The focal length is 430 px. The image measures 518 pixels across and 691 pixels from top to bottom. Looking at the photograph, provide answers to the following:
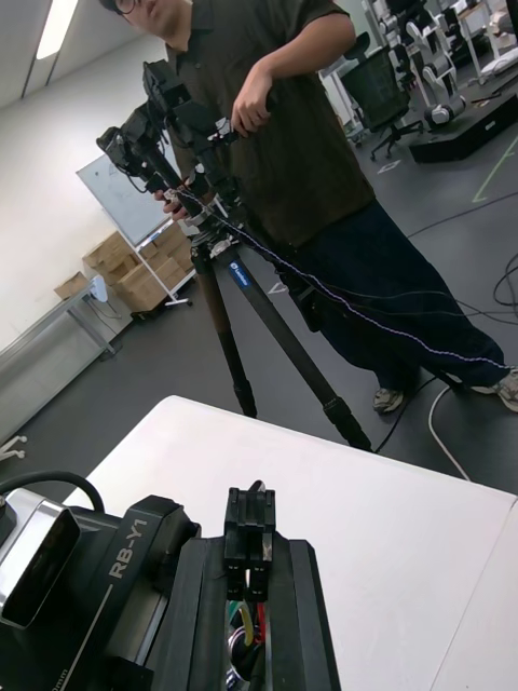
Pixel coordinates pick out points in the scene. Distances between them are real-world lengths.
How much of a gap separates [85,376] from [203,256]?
4.50 metres

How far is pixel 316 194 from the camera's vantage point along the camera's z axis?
3.792 ft

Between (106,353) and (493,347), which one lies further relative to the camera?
(106,353)

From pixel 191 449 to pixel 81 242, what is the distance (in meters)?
4.96

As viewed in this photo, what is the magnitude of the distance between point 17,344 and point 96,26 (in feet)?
12.54

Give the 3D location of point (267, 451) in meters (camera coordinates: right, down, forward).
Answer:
(0.024, 0.179, 0.724)

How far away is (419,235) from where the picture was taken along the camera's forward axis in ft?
9.22

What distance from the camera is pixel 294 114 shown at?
1077mm

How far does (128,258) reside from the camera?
5.28 meters

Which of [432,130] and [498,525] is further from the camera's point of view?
[432,130]

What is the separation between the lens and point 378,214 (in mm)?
1209

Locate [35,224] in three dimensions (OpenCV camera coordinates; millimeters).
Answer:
(-2516, -1417, 4861)

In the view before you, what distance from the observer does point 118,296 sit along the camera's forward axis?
17.927ft

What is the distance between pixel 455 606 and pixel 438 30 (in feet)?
15.34

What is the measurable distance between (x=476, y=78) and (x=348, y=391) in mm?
3933

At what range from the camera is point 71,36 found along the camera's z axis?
4.71 meters

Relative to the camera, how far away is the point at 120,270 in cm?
532.5

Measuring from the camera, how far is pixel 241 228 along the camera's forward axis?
2.797 ft

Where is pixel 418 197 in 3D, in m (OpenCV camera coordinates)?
(1.301, -1.180, 3.325)

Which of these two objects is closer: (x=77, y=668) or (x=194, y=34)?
(x=77, y=668)

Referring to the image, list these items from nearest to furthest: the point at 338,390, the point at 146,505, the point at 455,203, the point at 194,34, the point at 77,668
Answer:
1. the point at 77,668
2. the point at 146,505
3. the point at 194,34
4. the point at 338,390
5. the point at 455,203

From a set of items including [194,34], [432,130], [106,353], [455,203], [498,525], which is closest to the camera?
[498,525]

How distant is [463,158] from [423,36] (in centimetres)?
121.9
